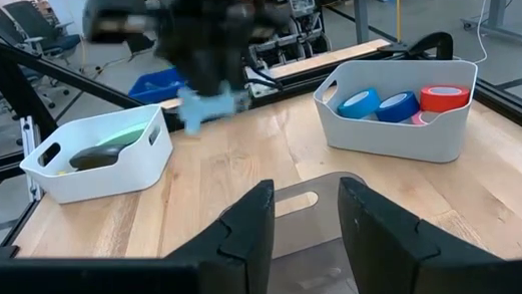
If an object at the centre and the red roll @ (443,98) were listed from right to left, would the red roll @ (443,98) be listed after or before the centre object?

Before.

If the photo were flipped horizontally, which side would the blue tape roll @ (400,106) be on, left or right?

Left.

When the red roll @ (443,98) is dragged toward the photo's centre, which side of it leads, right or left?

Left.

